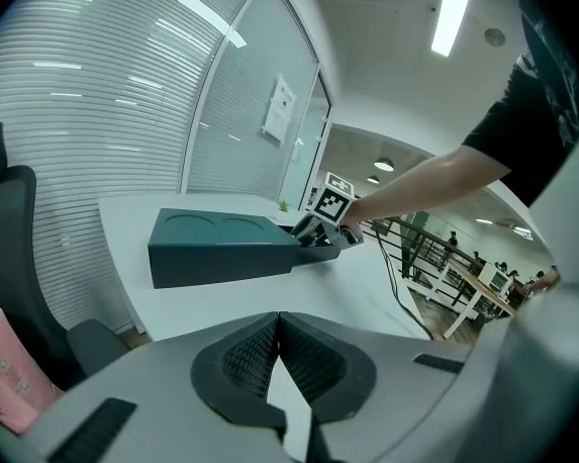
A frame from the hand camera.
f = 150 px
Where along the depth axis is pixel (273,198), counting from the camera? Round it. It's roughly 64 inches from the lens.
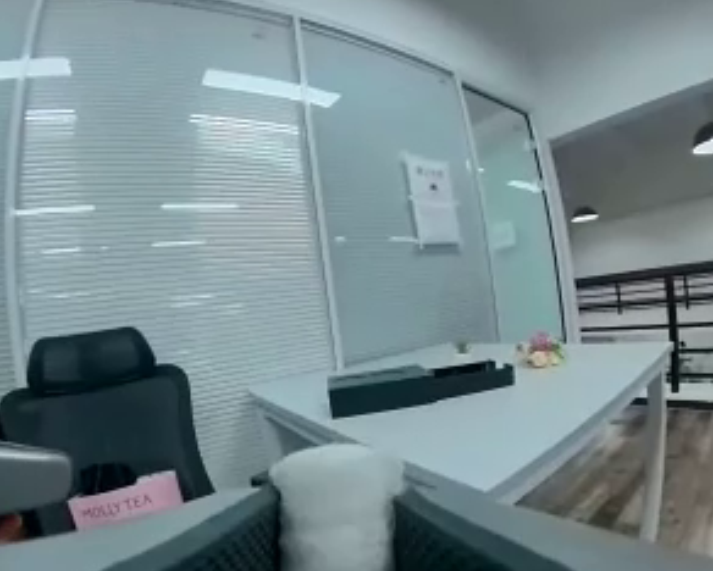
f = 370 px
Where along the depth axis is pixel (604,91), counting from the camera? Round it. It's roughly 96 inches from the lens.
